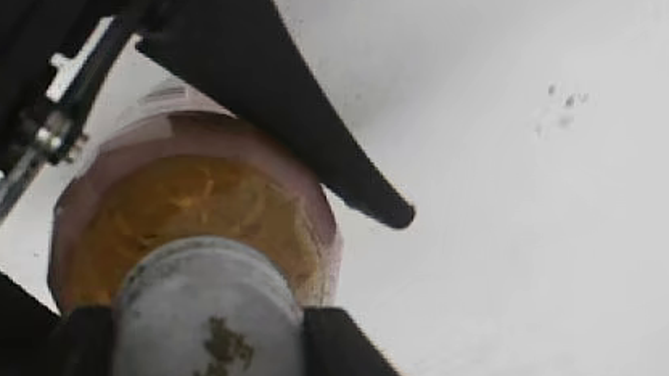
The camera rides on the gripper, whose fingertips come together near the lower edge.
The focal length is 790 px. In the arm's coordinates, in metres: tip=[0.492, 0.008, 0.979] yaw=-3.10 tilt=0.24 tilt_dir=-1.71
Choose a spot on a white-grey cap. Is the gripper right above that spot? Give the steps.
White-grey cap: at (208, 346)
Going straight down, the gripper lands at: (210, 370)
Gap right in the picture ≈ -0.001 m
Gap up in the picture ≈ 0.008 m
Picture right, in the arm's axes = (cos(yaw), sin(yaw)) = (cos(-3.10), sin(-3.10)) = (-0.999, -0.042)
Picture up, in the arm's axes = (-sin(yaw), cos(yaw)) = (0.042, -0.999)
Move = gap right × picture right + gap up × picture up = -0.001 × (-0.999, -0.042) + 0.008 × (0.042, -0.999) = (0.001, -0.008) m
Goal = tip + move = (0.492, 0.008) + (0.001, -0.008) = (0.493, 0.000) m
Distance to move = √(0.001² + (-0.008)²) = 0.008 m
Lined up (within 0.02 m)? 0.008 < 0.02, so yes
